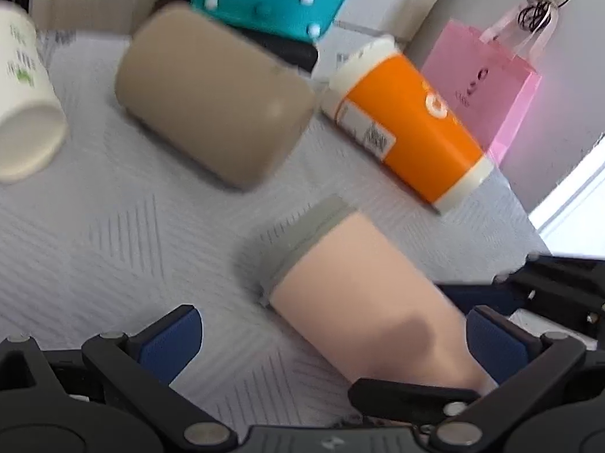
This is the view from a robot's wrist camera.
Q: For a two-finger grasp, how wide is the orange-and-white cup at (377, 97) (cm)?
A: 6.9 cm
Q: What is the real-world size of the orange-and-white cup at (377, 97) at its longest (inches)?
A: Maybe 5.3 in.
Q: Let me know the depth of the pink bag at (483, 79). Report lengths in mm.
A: Depth: 937 mm.
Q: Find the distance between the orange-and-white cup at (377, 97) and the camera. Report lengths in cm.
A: Roughly 30.9 cm from the viewpoint.
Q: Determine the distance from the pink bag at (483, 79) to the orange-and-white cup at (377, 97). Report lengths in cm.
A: 74.2 cm
